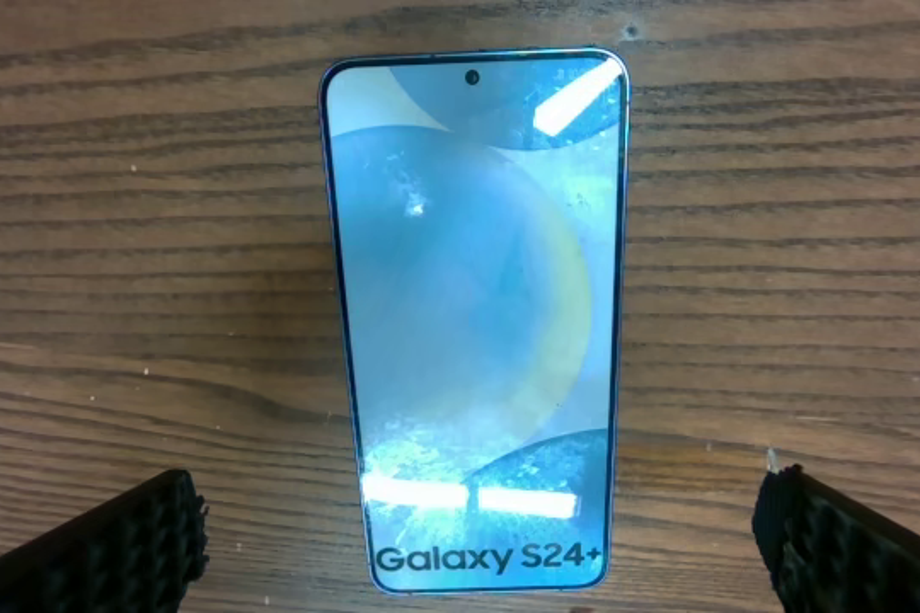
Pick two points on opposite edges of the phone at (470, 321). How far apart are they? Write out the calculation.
Real span ≈ 7.4 cm
Edge pixels: (343, 325), (618, 317)
Span in the image = √((618 - 343)² + (325 - 317)²) = 275 px
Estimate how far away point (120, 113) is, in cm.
14.2
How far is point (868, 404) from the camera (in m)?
0.166
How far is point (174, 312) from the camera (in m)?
0.157
